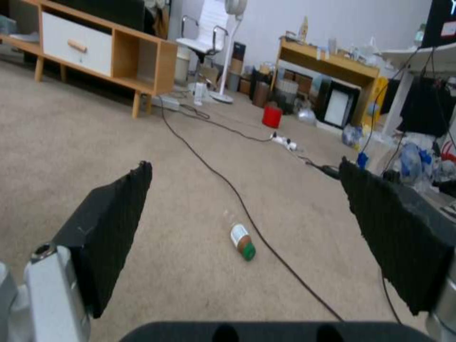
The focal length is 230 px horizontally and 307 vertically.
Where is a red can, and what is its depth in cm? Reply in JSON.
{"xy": [273, 113], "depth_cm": 223.1}
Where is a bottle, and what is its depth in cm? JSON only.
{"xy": [241, 239], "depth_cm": 66.6}
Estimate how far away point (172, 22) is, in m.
4.104
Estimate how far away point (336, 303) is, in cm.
63.4
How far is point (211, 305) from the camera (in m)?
0.524
